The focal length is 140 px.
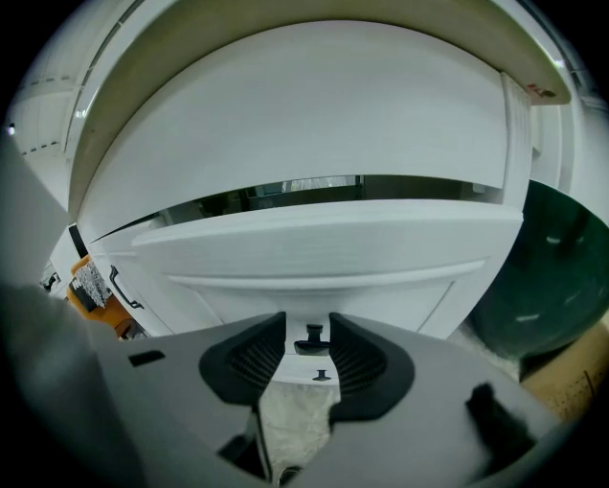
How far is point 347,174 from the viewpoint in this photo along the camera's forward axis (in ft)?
0.219

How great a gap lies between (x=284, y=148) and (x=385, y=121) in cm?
5.1

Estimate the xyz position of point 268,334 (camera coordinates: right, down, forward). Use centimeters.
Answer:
(-2.5, 6.2, 8.9)

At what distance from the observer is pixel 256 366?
0.074 meters

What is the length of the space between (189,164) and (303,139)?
2.86 inches

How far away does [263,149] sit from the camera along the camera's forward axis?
0.211 feet

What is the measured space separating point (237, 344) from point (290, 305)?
5.2 cm

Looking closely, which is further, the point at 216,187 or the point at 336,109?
the point at 216,187

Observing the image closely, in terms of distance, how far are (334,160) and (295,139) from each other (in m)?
0.022

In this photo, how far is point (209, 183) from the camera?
7.6 centimetres

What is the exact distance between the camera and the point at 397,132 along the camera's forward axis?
52mm

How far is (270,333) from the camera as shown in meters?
0.091

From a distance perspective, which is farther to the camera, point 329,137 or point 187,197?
point 187,197

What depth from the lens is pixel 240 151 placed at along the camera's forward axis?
0.215ft

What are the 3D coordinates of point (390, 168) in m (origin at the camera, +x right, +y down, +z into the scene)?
(0.043, -0.038, 0.061)

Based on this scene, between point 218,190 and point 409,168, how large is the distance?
108 millimetres

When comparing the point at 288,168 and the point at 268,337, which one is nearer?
the point at 288,168

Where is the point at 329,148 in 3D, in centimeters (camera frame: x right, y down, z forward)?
(1.2, -4.6, 6.1)

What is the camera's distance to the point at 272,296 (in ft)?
0.339

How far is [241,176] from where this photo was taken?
7.2 cm

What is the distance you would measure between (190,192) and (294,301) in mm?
108
